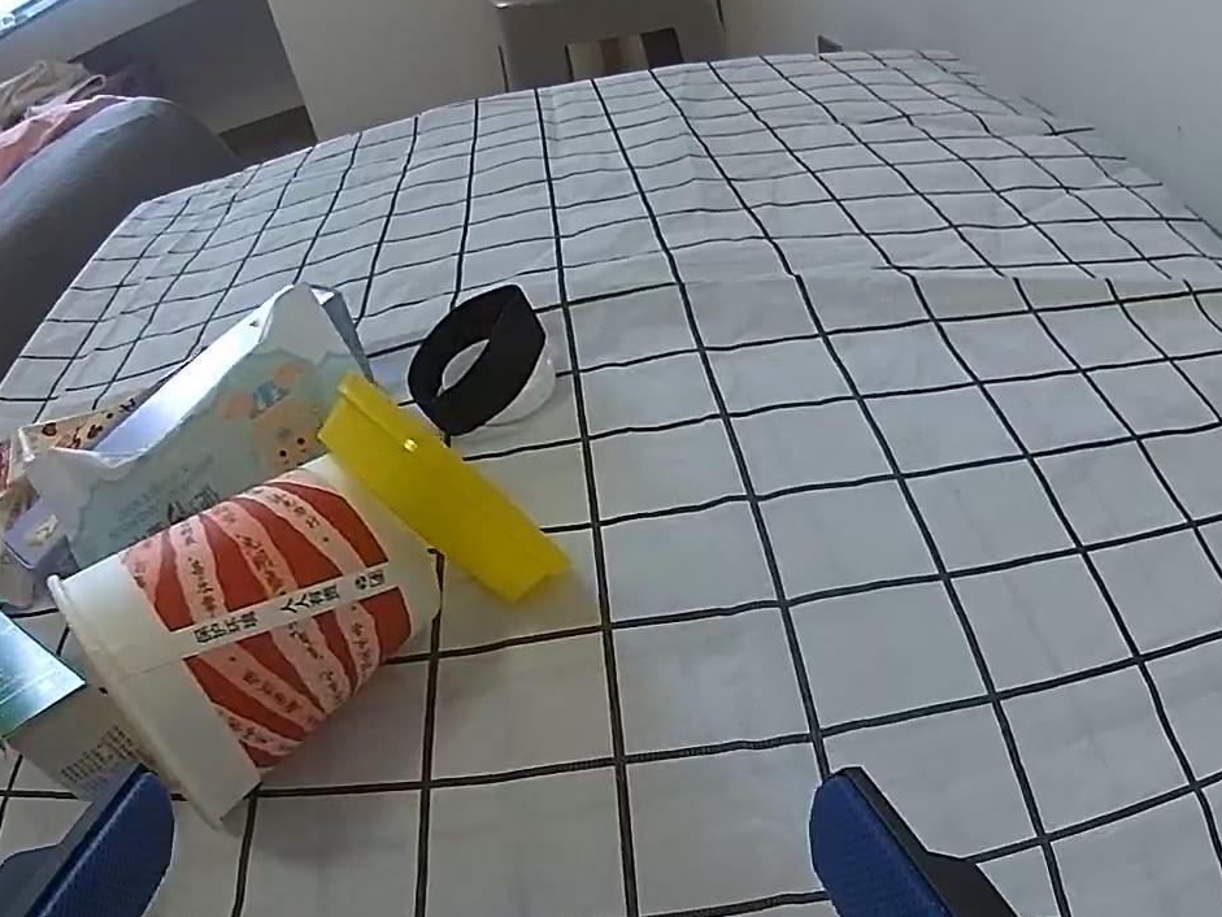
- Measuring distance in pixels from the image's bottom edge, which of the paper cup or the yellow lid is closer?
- The paper cup
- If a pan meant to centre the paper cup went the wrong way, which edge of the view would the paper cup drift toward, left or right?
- Left
